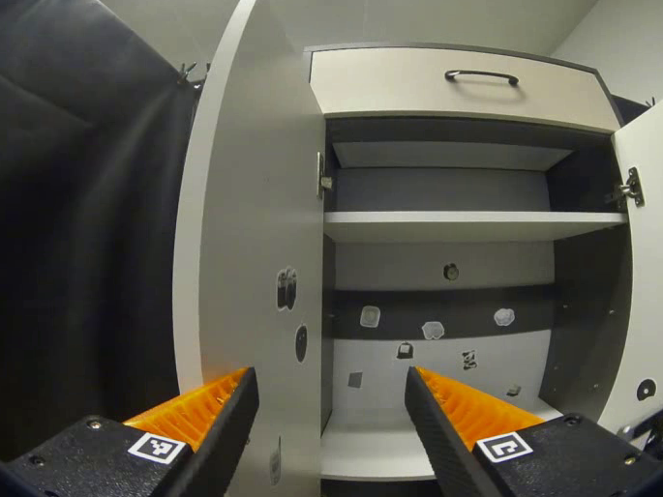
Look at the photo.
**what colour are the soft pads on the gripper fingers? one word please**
orange

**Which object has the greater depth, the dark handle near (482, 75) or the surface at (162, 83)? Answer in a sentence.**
Comparing the surface at (162, 83) and the dark handle near (482, 75), the more distant object is the surface at (162, 83).

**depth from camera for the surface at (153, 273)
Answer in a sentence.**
The distance from the camera to the surface at (153, 273) is 72.1 cm.

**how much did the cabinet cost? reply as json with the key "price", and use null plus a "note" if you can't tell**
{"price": null, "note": "can't tell the cost from the photo"}

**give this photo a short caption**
gripper facing an open cabinet with stickers inside

